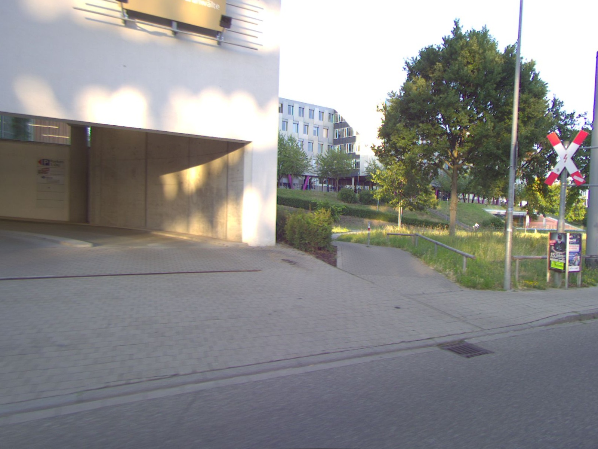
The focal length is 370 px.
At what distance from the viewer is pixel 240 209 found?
13.1 m

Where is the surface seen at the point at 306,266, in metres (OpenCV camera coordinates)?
(0.20, 1.03, 9.49)

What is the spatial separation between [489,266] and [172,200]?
12354 millimetres

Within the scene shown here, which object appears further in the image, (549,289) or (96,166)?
(96,166)

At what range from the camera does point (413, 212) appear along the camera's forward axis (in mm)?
66584

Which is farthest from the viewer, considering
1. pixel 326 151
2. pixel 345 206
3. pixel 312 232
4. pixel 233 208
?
pixel 326 151

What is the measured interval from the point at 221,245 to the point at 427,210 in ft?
212

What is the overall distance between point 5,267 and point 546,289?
1136 centimetres

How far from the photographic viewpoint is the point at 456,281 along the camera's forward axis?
8.31 m

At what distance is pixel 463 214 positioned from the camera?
242ft

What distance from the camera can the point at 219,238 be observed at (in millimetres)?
13343

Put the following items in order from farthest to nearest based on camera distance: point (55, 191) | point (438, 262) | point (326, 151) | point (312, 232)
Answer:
point (326, 151), point (55, 191), point (312, 232), point (438, 262)

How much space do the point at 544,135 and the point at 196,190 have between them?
1203 centimetres

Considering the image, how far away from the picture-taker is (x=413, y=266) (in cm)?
976

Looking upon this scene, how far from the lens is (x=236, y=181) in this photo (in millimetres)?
13408

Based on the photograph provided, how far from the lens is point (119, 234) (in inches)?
537

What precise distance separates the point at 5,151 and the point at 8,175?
3.46ft

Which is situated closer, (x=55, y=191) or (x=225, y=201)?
(x=225, y=201)

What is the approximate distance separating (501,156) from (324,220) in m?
10.6

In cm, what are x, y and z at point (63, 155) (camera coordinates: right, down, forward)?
(-1151, -326, 1890)

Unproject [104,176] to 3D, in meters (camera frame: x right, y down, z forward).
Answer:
(-8.73, -2.06, 17.25)

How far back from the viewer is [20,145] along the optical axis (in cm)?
1829
